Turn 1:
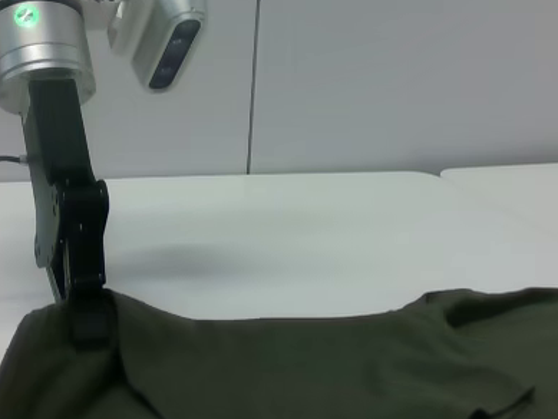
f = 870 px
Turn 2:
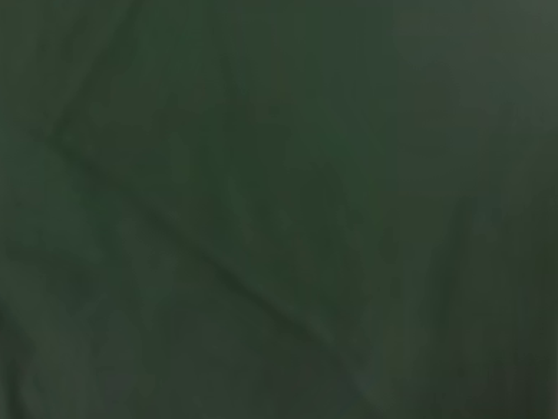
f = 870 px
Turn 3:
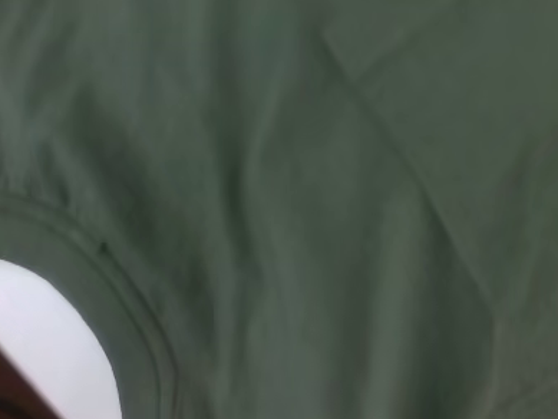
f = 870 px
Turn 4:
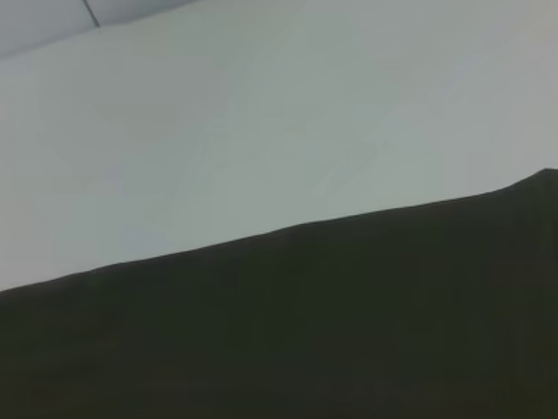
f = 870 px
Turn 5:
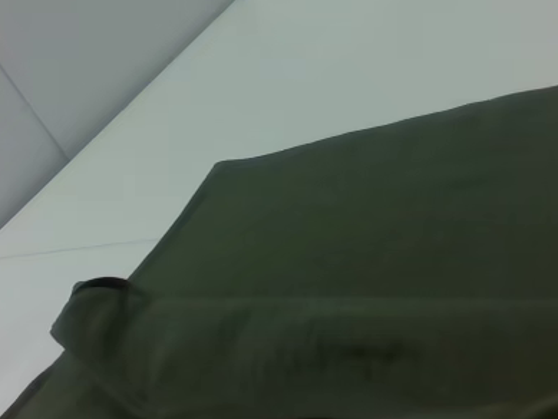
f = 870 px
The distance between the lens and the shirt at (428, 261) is 466 mm.
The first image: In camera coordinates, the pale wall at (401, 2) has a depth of 906 mm.
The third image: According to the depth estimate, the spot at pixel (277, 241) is 270 mm from the camera.
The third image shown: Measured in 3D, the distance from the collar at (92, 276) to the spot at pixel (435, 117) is 138 mm.
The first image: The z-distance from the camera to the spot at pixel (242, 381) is 468 mm.
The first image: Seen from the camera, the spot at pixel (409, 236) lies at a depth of 747 mm.
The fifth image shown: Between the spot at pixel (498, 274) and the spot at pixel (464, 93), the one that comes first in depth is the spot at pixel (498, 274).
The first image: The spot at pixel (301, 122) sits 915 mm from the camera.
